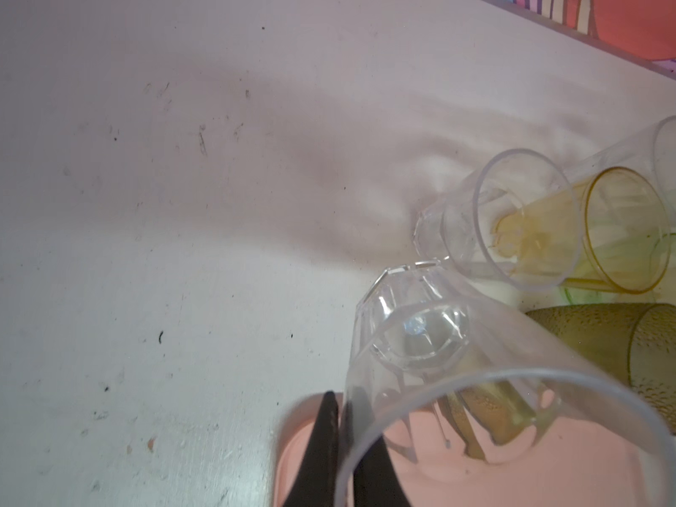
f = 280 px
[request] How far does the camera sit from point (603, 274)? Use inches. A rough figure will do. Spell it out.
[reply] Seven inches
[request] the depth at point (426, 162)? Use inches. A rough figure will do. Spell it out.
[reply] Ten inches
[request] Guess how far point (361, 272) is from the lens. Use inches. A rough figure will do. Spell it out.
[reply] Nine inches
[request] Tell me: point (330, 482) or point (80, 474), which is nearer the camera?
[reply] Point (330, 482)
